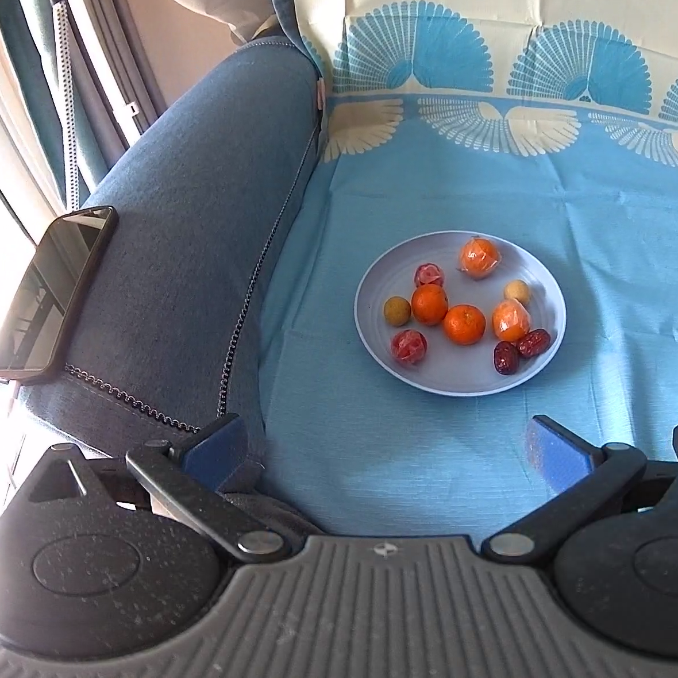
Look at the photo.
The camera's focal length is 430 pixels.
If the black phone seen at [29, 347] slides left in the image, does the sideways gap between it and the large orange seen at [463, 323] get smaller? no
From which side of the photo should a sideways-moving cover start so that the black phone stays visible longer than the large orange seen at [463, 323], left or right? right
Which half of the photo, right or left, would you crop off to keep the pale plate seen at [454, 370]? left
